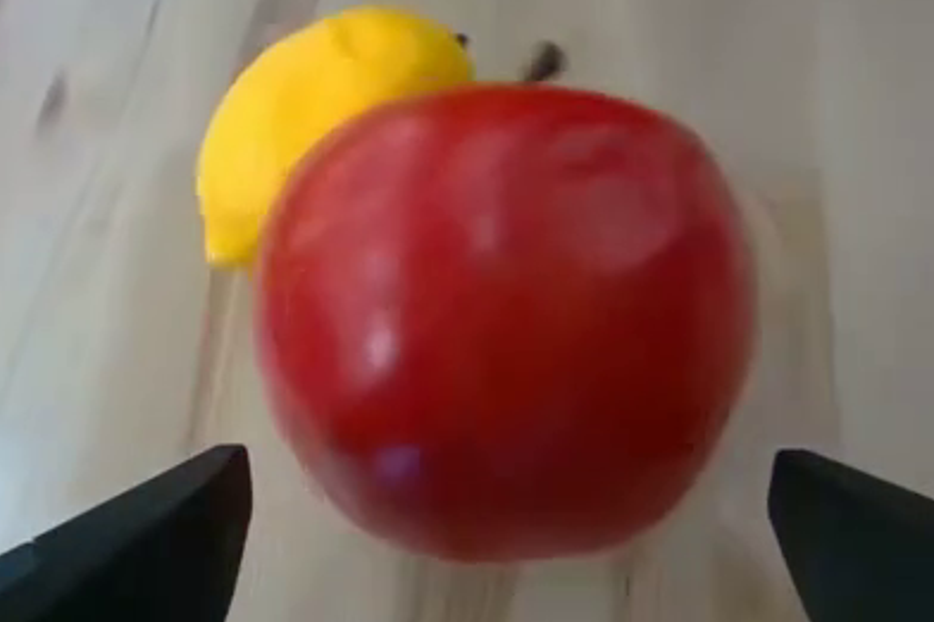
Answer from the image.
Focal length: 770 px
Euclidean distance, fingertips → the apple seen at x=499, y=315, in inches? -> About 1.4 inches.
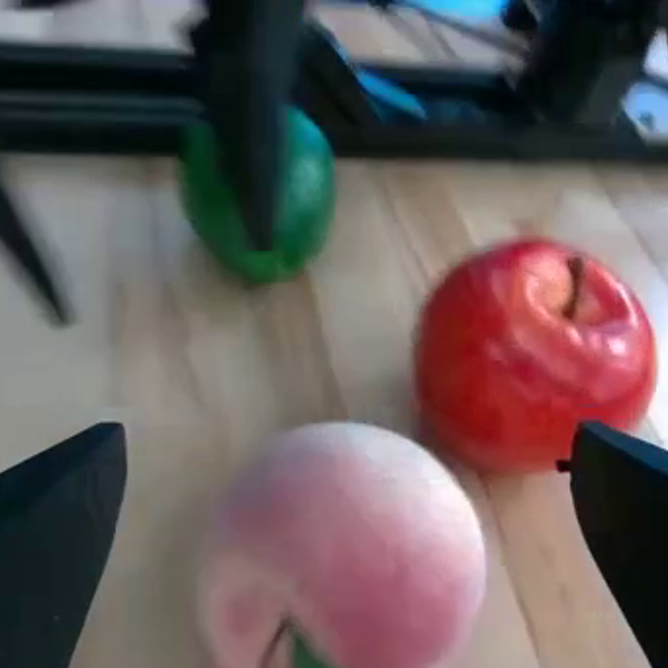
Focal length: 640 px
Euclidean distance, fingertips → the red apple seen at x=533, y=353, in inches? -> About 4.5 inches.
